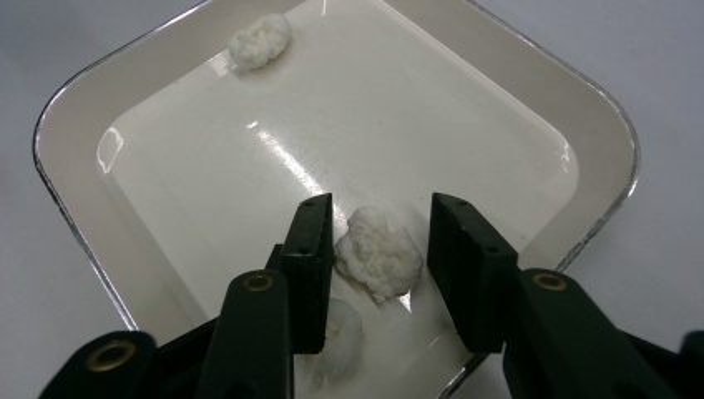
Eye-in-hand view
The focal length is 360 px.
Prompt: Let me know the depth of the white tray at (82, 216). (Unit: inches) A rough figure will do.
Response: 5 inches

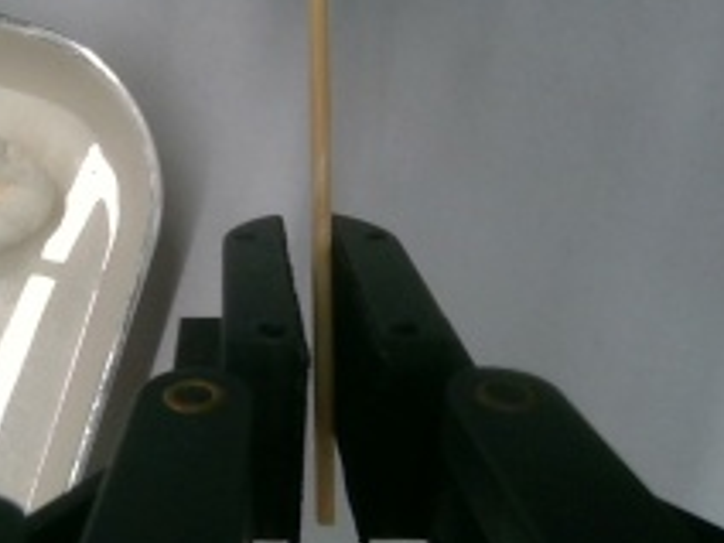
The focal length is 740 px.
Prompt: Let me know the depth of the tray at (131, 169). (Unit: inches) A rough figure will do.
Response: 5 inches

